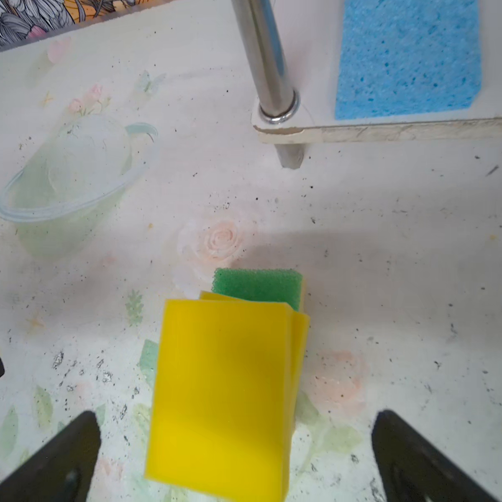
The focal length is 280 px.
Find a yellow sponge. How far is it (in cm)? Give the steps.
Location: (223, 403)
Endpoints: (154, 394), (293, 404)
Size in pixels = √((293 − 154)² + (404 − 394)²) = 139 px
True size ≈ 7.3 cm
Distance = focal length × true size / size in pixels = 280 × 7.3 / 139 = 14.7 cm
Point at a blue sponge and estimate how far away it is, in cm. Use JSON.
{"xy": [409, 67], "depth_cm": 16.8}
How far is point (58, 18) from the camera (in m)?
0.491
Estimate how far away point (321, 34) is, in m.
0.213
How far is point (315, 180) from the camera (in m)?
0.257
